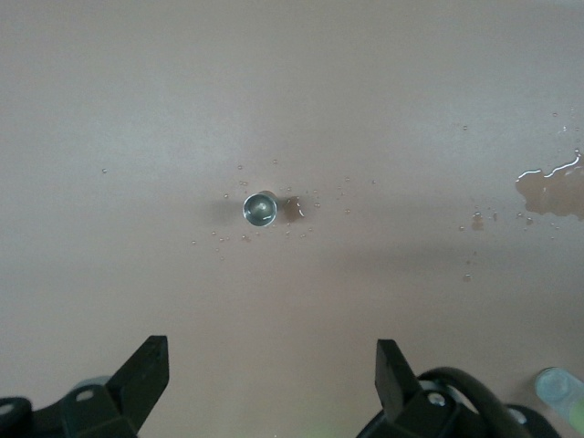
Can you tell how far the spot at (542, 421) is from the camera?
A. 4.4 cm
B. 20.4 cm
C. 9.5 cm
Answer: C
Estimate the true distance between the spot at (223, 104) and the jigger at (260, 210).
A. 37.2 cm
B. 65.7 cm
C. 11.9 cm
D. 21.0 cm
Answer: D
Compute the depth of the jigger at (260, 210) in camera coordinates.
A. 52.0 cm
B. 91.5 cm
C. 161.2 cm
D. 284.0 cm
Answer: A
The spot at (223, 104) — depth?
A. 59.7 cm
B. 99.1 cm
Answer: A
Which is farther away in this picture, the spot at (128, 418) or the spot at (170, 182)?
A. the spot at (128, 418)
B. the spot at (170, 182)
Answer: B
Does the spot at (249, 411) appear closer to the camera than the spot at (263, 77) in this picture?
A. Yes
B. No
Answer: B
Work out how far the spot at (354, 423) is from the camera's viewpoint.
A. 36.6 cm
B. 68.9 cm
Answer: B
